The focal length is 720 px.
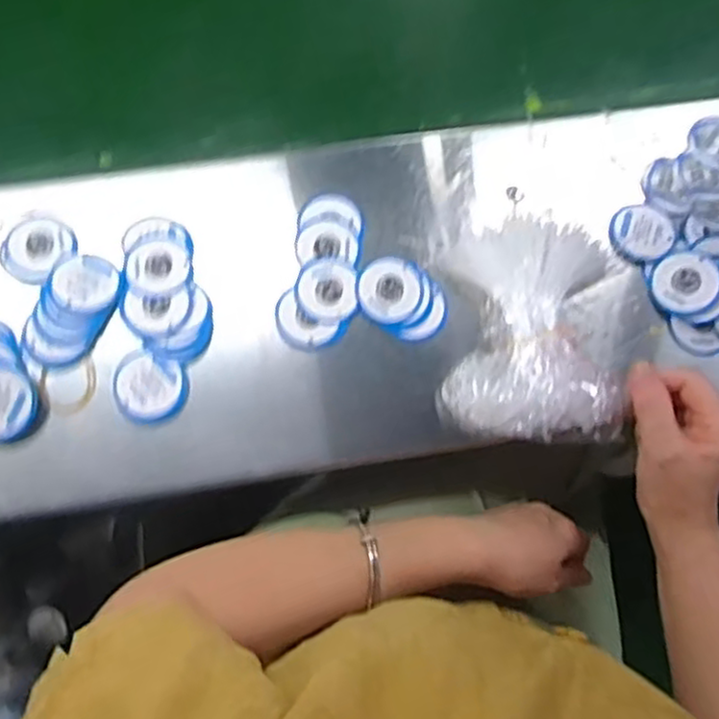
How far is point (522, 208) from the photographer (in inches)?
20.91

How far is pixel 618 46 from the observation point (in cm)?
59.0

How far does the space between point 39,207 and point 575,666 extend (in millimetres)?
457

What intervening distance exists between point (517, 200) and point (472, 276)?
73mm

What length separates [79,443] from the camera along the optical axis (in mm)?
484

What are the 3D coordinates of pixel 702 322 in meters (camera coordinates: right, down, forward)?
(0.246, -0.027, 0.519)

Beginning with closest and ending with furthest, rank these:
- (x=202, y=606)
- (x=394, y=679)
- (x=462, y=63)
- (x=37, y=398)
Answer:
(x=394, y=679), (x=202, y=606), (x=37, y=398), (x=462, y=63)

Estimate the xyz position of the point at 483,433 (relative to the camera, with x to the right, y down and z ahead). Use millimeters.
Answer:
(84, 50, 488)

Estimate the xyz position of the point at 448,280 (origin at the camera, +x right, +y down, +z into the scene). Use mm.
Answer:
(64, -58, 521)

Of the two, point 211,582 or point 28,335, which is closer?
point 211,582

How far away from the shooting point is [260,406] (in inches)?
19.44

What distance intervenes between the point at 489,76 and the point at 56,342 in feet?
1.299

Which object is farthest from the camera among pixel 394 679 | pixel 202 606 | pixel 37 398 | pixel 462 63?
pixel 462 63

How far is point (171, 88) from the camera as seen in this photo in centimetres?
58.3

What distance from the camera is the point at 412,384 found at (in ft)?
1.661

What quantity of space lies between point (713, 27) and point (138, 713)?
0.662m

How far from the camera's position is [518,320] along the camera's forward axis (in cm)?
49.5

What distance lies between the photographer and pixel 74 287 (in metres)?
0.497

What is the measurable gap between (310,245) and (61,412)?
0.209 m

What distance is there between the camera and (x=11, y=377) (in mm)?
475

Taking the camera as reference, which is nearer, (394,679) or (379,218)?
(394,679)

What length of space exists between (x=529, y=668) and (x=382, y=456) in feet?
0.620

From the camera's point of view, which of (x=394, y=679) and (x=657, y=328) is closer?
(x=394, y=679)
